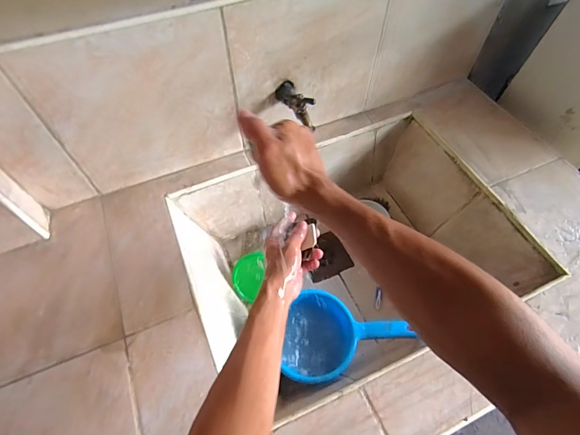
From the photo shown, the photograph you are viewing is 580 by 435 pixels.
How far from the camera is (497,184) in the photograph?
69.3 cm

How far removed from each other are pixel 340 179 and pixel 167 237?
0.446 metres

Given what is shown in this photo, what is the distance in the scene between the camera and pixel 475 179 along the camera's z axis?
2.312ft

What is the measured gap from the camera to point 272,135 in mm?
297

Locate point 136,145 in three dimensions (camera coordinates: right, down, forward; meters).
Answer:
(-0.285, -0.134, 0.628)

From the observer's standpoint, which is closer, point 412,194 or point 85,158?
point 85,158

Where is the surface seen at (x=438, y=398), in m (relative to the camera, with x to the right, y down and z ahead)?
(0.207, 0.254, 0.473)

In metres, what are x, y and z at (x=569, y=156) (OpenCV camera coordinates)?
(0.661, -0.144, 0.801)

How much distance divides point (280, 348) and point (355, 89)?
0.593 metres

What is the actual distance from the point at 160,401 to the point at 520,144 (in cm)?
85.3

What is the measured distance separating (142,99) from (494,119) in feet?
2.500

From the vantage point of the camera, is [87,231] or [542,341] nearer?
[542,341]

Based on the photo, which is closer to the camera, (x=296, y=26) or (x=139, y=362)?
(x=139, y=362)

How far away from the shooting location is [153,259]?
605mm

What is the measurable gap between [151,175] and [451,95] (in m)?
0.743

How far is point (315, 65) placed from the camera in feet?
2.136

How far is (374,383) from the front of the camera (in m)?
0.485

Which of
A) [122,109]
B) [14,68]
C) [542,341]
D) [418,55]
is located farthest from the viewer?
[418,55]

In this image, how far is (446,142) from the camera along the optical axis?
0.765m

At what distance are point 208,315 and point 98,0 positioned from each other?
0.483 metres

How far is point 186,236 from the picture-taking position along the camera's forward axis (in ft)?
2.197

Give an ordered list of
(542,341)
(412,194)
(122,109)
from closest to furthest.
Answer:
(542,341)
(122,109)
(412,194)

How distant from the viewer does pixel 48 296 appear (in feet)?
1.859
